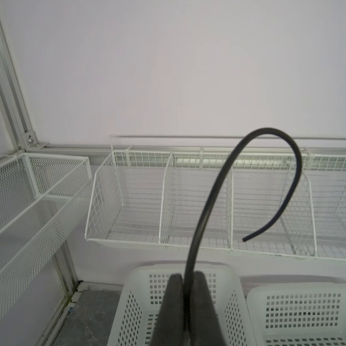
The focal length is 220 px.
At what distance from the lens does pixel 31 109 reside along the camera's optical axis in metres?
0.460

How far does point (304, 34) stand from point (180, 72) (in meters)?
0.205

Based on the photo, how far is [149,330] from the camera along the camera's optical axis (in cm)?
51.8

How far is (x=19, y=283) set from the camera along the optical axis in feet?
0.987

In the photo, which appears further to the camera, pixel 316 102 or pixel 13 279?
pixel 316 102

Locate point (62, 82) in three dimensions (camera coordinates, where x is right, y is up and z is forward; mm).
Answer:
(-212, 164, 424)

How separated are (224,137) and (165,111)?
123 millimetres

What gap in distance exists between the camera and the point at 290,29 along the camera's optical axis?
32.6cm

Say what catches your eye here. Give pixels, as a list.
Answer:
- thin black cable (267, 131)

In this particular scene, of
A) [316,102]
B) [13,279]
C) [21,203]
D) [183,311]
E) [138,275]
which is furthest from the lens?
[138,275]

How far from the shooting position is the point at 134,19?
358 millimetres

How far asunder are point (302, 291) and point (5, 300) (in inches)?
20.86

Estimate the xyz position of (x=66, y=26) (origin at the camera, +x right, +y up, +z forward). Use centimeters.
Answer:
(-18.6, 24.1, 38.1)

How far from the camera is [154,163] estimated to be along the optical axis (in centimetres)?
43.6

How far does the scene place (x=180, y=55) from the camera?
14.48 inches

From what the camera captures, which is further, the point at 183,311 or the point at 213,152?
the point at 213,152

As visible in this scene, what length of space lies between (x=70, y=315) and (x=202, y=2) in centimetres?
69.9

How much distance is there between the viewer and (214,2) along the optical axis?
329 mm
